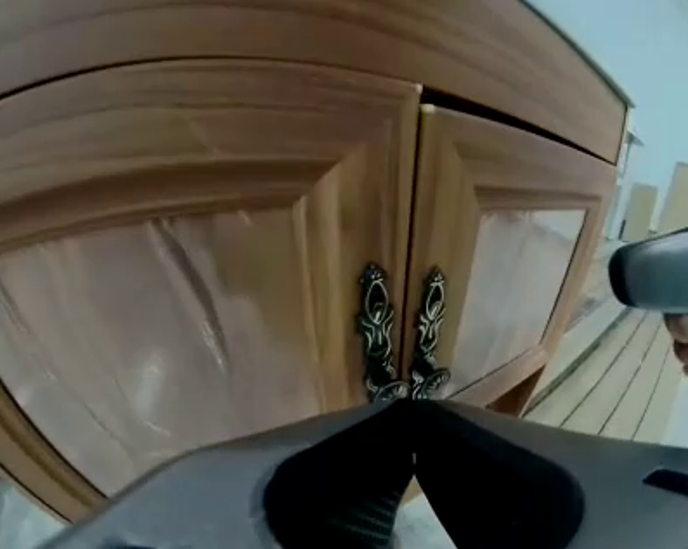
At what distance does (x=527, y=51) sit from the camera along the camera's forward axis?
9.6cm

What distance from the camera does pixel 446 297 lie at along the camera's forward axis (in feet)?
0.48

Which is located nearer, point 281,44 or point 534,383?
point 281,44

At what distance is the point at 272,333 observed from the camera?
4.77 inches

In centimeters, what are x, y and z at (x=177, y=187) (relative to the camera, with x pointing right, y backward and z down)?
(-5.8, -8.4, -2.9)

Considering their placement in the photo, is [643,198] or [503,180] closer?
[503,180]

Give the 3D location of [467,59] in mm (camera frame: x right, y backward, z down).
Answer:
(52, -92, -103)

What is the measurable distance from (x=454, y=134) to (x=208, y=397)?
0.568ft

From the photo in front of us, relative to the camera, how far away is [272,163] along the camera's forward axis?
0.297ft

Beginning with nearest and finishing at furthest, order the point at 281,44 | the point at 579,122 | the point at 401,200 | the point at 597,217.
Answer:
the point at 281,44 → the point at 401,200 → the point at 579,122 → the point at 597,217

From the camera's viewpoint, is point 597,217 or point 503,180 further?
point 597,217

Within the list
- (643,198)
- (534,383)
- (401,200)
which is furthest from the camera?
(643,198)

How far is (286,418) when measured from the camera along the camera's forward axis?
0.491 ft

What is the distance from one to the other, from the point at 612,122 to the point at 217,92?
32.1cm

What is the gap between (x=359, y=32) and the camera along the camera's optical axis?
7.7 cm

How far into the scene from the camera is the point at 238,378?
0.406 ft

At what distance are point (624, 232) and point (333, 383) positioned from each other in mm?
2369

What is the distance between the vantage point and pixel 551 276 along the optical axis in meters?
0.21

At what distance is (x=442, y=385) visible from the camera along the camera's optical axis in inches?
6.56

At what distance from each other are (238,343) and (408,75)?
13.7 centimetres

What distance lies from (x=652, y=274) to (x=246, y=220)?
0.482ft

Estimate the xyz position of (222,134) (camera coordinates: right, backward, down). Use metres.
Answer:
(-0.042, -0.081, -0.046)

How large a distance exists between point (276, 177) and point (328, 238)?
3.1cm
